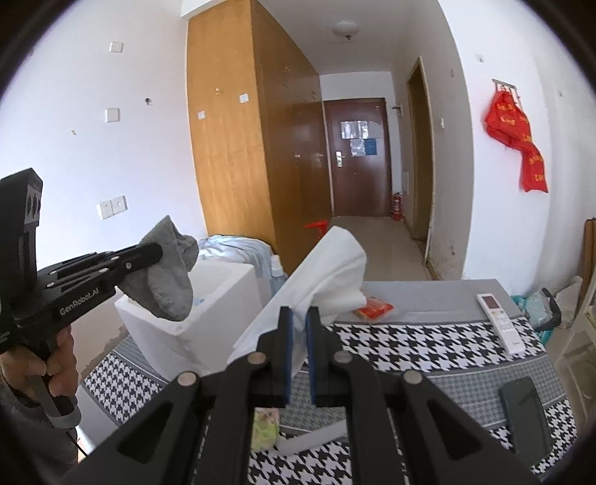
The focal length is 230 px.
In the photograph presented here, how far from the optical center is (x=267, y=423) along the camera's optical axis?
0.23 metres

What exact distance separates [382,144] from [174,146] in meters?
3.11

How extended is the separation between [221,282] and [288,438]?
26.3cm

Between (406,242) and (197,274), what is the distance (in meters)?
2.72

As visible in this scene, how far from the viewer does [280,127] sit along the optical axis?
1.57m

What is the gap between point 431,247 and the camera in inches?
74.71

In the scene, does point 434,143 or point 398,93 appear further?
point 398,93

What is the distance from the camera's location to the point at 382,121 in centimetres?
304.1

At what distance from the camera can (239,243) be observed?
5.018ft

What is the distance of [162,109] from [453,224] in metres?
2.15

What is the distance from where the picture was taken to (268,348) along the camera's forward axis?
0.09 m

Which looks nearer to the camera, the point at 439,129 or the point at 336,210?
the point at 439,129

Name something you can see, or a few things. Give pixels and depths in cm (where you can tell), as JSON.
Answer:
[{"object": "white remote", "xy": [501, 323]}, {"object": "small floral packet", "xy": [265, 425], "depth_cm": 22.2}, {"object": "table", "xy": [428, 347], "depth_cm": 33.1}, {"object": "white foam box", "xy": [220, 299], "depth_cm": 27.1}, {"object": "white tissue", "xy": [328, 269], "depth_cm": 12.6}, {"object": "dark phone", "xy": [525, 414]}]

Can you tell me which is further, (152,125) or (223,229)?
(223,229)

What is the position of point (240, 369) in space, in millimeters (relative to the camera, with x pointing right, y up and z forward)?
(-21, -41, 72)

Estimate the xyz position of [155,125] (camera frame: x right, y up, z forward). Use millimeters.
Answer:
(-910, 820, 1078)

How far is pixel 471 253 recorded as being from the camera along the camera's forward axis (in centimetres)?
110.1

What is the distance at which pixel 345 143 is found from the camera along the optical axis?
3.38 m
